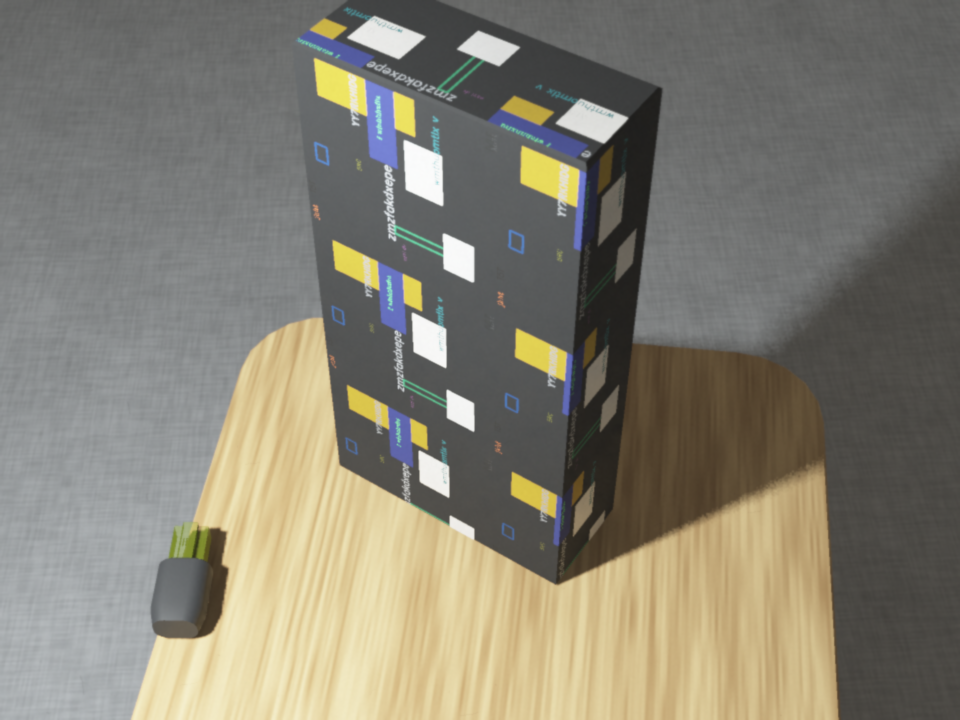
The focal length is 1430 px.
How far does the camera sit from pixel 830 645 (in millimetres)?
461

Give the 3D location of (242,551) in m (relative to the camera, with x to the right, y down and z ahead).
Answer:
(-0.081, 0.065, 0.485)

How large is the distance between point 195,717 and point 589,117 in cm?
22.5

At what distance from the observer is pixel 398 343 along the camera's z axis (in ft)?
1.438

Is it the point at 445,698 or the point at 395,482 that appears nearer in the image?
the point at 445,698

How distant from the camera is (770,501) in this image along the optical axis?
0.500 meters

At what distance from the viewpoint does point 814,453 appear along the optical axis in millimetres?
515

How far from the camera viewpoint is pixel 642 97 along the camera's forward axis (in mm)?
361

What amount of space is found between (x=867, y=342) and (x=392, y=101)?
53.2cm

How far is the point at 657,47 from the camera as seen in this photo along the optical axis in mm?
1033

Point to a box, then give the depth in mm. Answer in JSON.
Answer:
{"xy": [476, 265], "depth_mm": 392}

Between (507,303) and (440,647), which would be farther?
(440,647)

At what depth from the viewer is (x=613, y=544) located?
48.8 centimetres

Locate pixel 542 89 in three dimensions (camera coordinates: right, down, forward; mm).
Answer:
(16, -69, 363)

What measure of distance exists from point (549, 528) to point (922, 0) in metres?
0.765

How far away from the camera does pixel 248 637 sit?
46.3 centimetres

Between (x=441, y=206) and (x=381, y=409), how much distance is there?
10.5 centimetres
